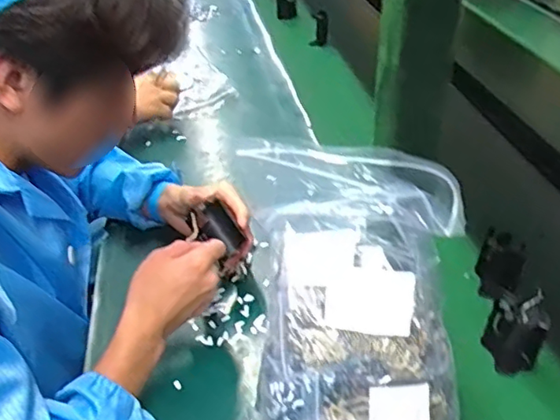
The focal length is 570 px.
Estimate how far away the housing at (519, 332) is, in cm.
57.1
